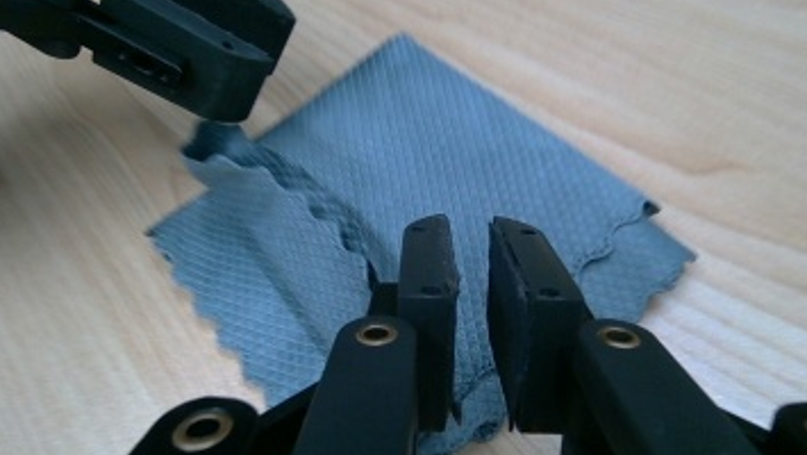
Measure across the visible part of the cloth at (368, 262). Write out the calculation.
Real span: about 11.5 cm
Edge pixels: (243, 363), (538, 127)
Apparent span = sqrt((538 - 243)^2 + (363 - 127)^2) = 378 px
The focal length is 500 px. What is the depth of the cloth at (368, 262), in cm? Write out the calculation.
Distance from the camera = focal length * real span / apparent span = 500 * 11.5 / 378 = 15.2 cm
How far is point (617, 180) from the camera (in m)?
0.141
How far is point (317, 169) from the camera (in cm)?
16.9
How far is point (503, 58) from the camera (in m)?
0.199
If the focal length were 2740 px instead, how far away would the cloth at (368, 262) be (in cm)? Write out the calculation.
Distance from the camera = focal length * real span / apparent span = 2740 * 11.5 / 378 = 83.4 cm
